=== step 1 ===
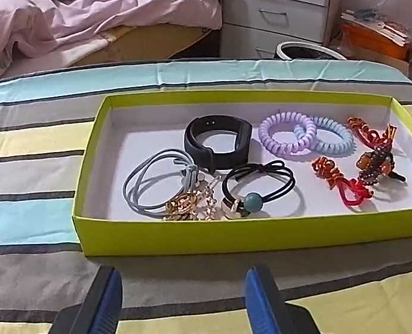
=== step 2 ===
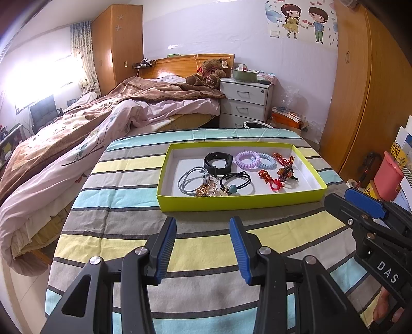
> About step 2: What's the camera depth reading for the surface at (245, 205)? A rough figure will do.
221 millimeters.
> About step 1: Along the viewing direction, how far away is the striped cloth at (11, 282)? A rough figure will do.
194 millimeters.
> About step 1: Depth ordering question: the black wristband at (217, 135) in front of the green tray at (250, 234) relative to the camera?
No.
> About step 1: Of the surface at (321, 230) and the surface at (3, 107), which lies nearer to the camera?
The surface at (321, 230).
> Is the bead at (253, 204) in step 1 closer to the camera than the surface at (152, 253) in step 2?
No.
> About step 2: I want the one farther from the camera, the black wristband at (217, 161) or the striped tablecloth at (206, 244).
The black wristband.
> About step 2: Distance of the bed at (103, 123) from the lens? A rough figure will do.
555 millimeters.
